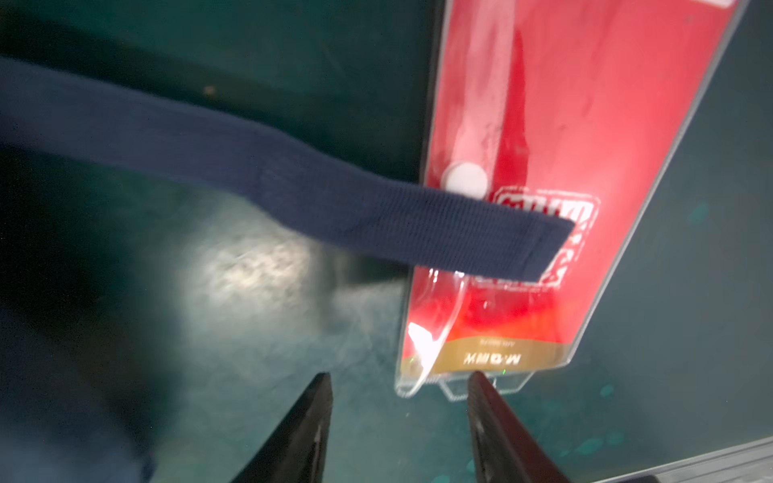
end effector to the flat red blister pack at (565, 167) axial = 0.022 m
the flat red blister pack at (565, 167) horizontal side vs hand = Right
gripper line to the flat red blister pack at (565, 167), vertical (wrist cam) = Up: 0.067 m
